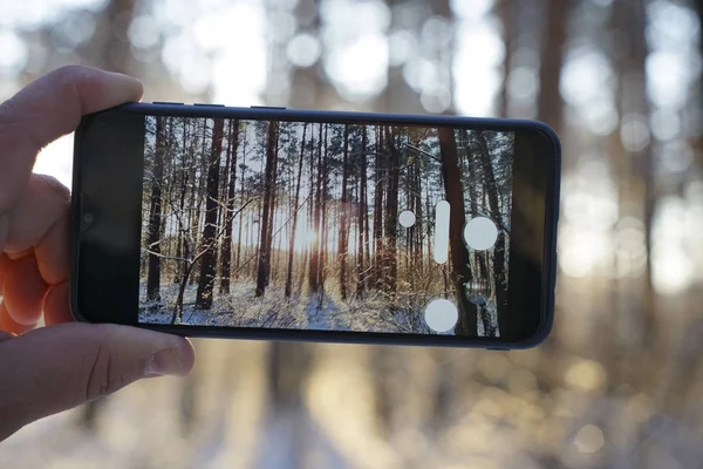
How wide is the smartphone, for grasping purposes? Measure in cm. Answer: approx. 7 cm
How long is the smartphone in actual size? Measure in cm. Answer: approx. 16 cm
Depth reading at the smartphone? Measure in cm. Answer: approx. 22 cm
